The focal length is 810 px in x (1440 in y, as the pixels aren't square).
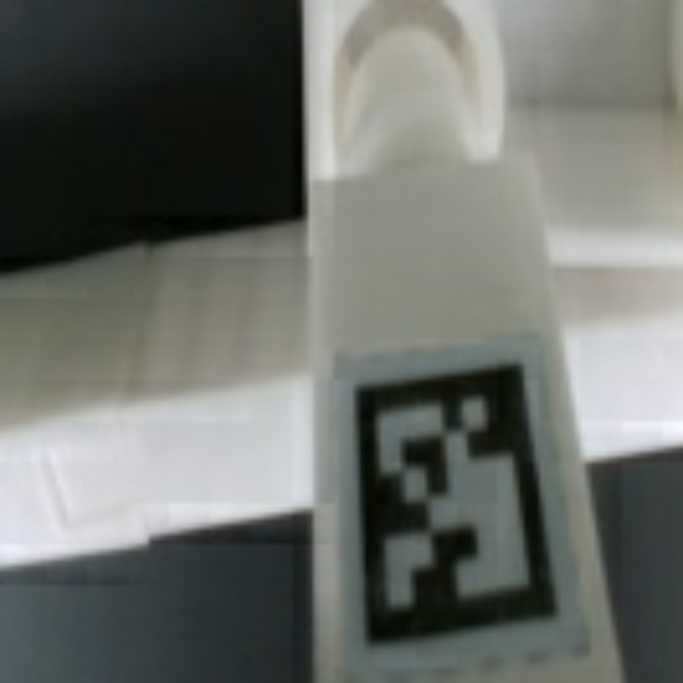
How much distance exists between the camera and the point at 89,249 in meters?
0.184

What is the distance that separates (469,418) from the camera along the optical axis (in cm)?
8.5

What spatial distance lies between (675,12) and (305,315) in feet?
0.268

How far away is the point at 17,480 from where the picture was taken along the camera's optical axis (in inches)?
6.56

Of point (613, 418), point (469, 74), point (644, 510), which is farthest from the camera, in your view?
point (644, 510)

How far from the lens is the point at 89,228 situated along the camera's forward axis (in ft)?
0.599

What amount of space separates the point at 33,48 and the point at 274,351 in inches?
2.27

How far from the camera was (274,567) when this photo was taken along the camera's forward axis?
8.71 inches

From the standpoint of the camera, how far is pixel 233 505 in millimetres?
168

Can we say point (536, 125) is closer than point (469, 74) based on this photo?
No

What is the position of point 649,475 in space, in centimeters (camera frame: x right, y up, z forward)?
(8.1, -2.0, 20.7)

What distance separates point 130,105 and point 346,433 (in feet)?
0.333

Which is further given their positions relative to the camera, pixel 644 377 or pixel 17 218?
pixel 17 218

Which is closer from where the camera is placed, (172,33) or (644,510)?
(172,33)

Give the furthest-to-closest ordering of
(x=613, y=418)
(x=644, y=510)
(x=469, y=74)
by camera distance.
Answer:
(x=644, y=510) → (x=613, y=418) → (x=469, y=74)

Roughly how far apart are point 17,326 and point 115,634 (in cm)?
7.3

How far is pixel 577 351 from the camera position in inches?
6.17

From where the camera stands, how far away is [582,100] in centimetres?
16.7

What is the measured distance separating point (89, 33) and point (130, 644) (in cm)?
10.6

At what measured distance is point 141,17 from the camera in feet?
0.541

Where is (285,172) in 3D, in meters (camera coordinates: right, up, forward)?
(-0.012, 0.020, 0.176)

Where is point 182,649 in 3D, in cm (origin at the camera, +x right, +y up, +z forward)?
(-4.5, -4.9, 23.4)

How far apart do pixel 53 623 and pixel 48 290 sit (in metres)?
0.072
